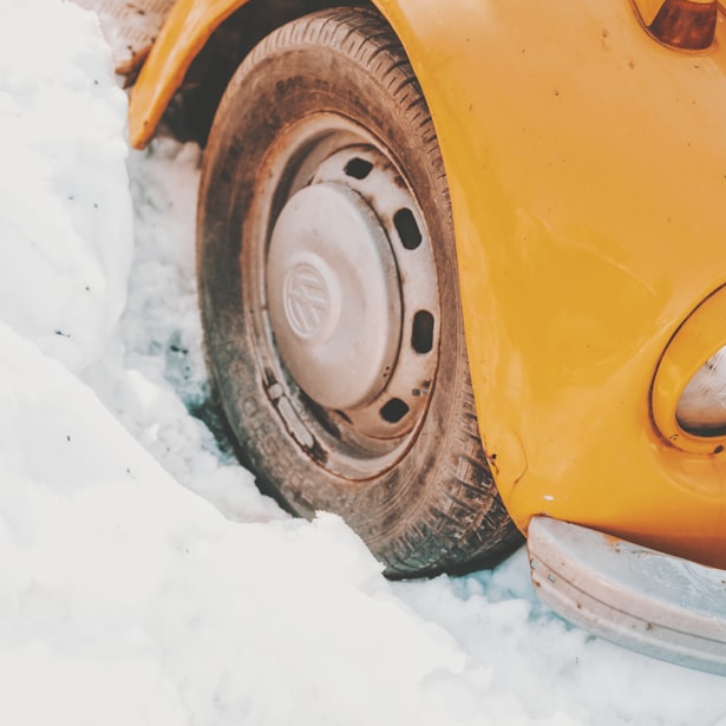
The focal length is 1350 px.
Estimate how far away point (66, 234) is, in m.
1.56
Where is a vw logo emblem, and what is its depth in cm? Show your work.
Pixel: (306, 300)
Endpoints: (302, 262), (311, 338)
Apparent span = √((311 − 302)² + (338 − 262)²) = 77 px
True span ≈ 8.5 cm
Depth = focal length × true span / apparent span = 1350 × 8.5 / 77 = 149.0 cm
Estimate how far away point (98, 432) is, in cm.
141.2
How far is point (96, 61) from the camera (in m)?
1.77
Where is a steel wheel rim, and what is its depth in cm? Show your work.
Pixel: (335, 283)
Endpoints: (321, 113), (364, 478)
Apparent span = √((364 − 321)² + (478 − 113)²) = 368 px
True span ≈ 40.9 cm
Depth = focal length × true span / apparent span = 1350 × 40.9 / 368 = 150.0 cm
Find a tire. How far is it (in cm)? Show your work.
Pixel: (344, 296)
Endpoints: (287, 27), (405, 575)
Apparent span = √((405 − 287)² + (575 − 27)²) = 561 px
True span ≈ 61.6 cm
Depth = focal length × true span / apparent span = 1350 × 61.6 / 561 = 148.2 cm
